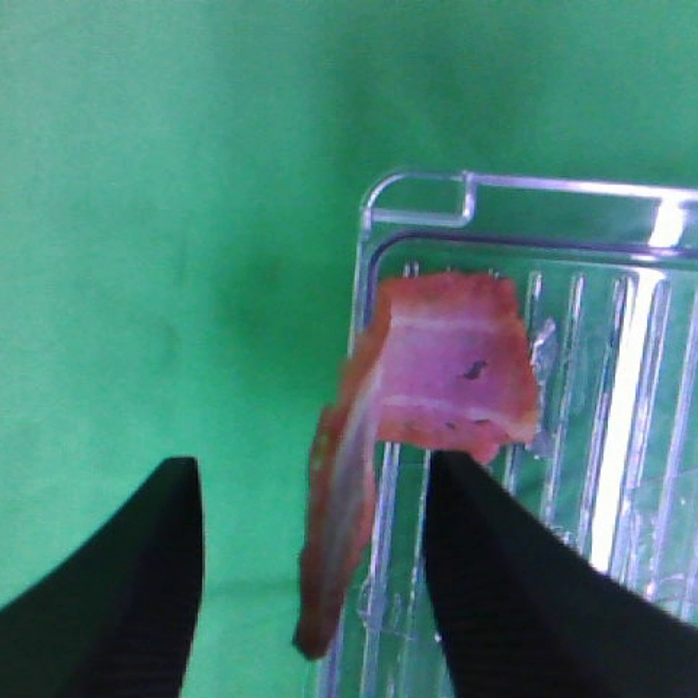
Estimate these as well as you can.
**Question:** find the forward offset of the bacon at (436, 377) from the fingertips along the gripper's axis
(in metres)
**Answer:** ~0.070 metres

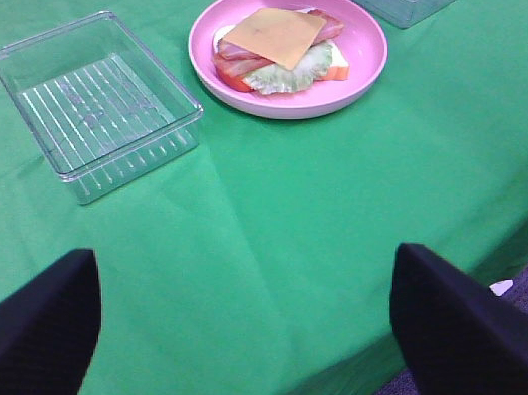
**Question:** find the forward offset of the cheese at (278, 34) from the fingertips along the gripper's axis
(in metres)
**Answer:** ~0.434 metres

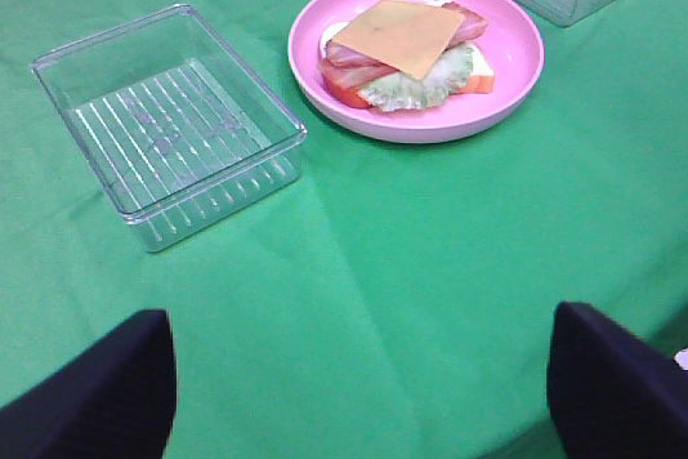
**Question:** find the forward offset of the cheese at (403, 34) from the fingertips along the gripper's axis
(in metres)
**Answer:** ~0.434 metres

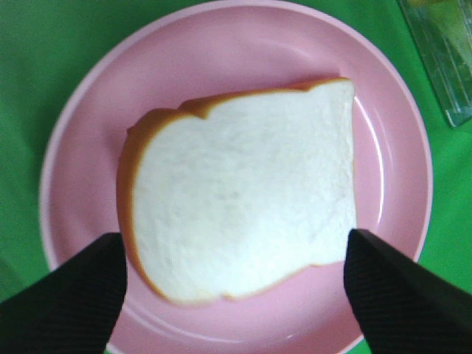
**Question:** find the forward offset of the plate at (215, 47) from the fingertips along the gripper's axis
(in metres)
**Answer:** ~0.093 metres

